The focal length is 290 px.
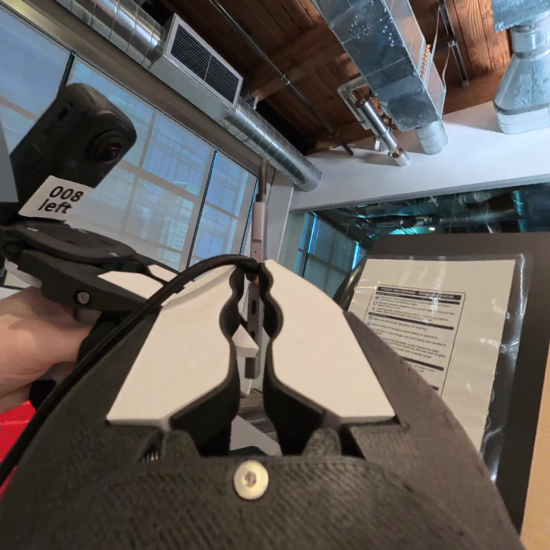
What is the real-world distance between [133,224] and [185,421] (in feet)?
10.356

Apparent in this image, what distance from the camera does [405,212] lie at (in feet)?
12.863

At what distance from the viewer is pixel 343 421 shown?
6.4 centimetres

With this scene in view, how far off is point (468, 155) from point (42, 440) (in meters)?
3.267

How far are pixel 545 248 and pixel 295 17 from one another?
9.643ft

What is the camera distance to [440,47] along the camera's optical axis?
2489mm

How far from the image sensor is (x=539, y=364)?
33.6cm

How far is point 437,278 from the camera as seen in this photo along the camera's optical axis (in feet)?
1.478

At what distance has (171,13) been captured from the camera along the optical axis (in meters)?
2.577

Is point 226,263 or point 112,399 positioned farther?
point 226,263

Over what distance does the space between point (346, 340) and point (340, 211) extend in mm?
4431

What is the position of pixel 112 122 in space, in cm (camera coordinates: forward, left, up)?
(15.5, 9.1, 8.4)

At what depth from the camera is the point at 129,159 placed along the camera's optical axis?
2775 mm

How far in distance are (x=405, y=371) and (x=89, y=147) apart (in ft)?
0.607

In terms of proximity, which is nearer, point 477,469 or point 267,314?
point 477,469

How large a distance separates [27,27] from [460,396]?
138.33 inches

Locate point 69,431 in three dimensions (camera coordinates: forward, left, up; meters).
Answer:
(0.058, 0.044, -0.034)

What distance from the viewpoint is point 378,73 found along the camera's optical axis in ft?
6.733

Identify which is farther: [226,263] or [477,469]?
[226,263]

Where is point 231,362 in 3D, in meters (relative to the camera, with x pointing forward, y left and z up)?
(0.076, 0.012, -0.024)

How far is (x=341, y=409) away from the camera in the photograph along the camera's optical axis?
66mm
